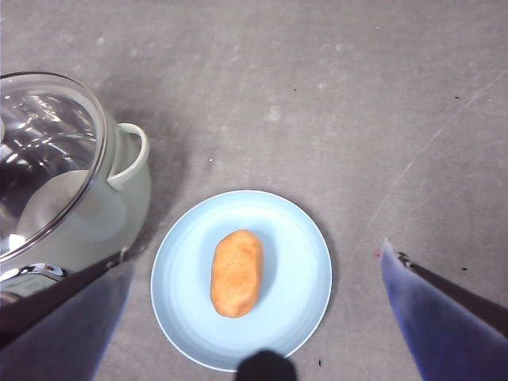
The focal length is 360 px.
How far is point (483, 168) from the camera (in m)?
0.445
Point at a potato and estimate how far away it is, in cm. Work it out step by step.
Location: (236, 272)
Edge pixels: (231, 316), (242, 230)
Apparent span = √((242 - 231)² + (316 - 230)²) = 87 px
Actual span ≈ 8.9 cm
Depth = focal length × actual span / apparent span = 360 × 8.9 / 87 = 36.8 cm
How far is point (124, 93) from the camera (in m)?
0.579
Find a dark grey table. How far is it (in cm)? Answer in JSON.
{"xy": [357, 103], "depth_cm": 51.5}
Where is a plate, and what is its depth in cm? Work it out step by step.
Location: (302, 269)
Edge pixels: (151, 304), (329, 254)
Apparent span = √((329 - 151)² + (304 - 254)²) = 185 px
Actual span ≈ 20.0 cm
Depth = focal length × actual span / apparent span = 360 × 20.0 / 185 = 38.9 cm
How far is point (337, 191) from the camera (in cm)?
45.4
